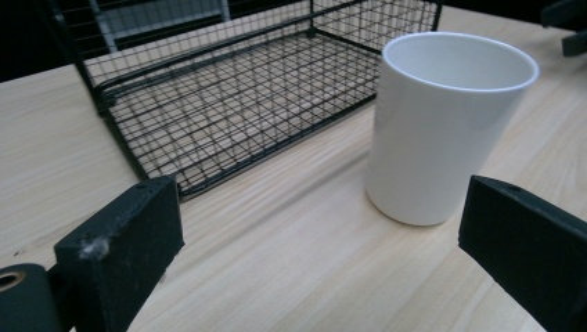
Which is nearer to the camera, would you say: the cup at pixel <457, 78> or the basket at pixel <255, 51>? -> the cup
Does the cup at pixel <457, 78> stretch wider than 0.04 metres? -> yep
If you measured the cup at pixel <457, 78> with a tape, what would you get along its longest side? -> ~0.116 metres
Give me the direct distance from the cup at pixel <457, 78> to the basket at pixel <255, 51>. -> ~0.294 metres
